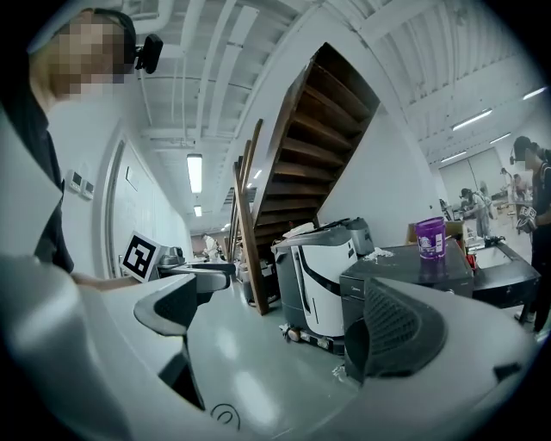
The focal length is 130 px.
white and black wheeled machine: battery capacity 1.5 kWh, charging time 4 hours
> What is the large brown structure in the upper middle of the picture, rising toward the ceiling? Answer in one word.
Staircase
> I need the actual distance from the staircase at pixel <318, 128> to pixel <206, 166>, not the on-screen one.
It's about 6.5 feet.
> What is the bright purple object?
It is a purple tub or canister with pale markings on it.
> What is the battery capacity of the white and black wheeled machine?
The battery capacity of the white and black wheeled machine is 1.5 kWh.
> What's the depth to the staircase at pixel <318, 128>?
Maybe 3.9 feet.
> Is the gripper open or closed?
It is open.
